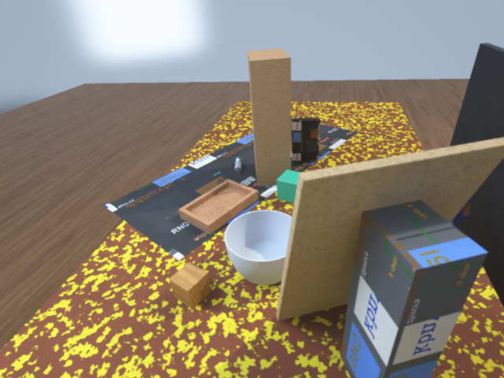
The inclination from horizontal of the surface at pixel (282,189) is 90°.
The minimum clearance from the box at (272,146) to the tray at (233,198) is 3 cm.
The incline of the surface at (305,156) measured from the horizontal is 90°.
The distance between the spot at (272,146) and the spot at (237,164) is 13 cm.
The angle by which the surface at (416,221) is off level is 0°.
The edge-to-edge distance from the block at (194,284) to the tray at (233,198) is 9 cm.
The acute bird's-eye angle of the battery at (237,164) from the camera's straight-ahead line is 2°.
